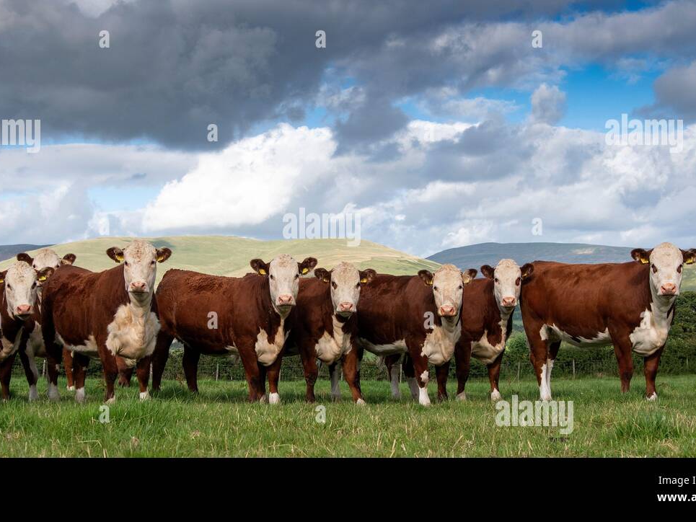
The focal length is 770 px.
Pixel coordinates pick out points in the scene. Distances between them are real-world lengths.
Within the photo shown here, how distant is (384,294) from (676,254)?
5.31m

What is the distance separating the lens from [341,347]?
14.0 metres

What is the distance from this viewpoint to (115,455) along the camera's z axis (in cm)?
714

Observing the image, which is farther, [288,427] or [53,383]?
[53,383]

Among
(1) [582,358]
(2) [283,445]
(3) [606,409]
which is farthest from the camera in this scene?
(1) [582,358]

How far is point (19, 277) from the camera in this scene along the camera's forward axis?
13.2 metres

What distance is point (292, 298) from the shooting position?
13186mm

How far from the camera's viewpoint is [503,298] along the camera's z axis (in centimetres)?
1464

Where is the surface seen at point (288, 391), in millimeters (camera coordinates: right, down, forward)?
(-1407, 3074, 18119)

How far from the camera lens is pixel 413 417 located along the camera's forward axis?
10.2 metres

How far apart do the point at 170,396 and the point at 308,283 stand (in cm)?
344

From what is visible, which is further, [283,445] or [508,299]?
[508,299]

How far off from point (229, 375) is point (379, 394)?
17196mm

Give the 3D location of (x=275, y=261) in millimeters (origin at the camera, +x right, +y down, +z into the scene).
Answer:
(-1279, 7, 13667)

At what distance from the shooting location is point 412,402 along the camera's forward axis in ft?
44.8

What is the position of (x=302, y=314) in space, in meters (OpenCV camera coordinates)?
(-0.85, 1.00, 14.38)

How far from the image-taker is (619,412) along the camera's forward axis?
35.5 ft

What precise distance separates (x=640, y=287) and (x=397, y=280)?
4536mm

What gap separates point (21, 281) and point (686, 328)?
5883 centimetres

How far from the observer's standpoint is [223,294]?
1477 centimetres

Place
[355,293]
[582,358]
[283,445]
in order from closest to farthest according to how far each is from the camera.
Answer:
[283,445] → [355,293] → [582,358]

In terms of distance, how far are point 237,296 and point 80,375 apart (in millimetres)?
3155

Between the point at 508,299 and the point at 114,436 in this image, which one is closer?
the point at 114,436
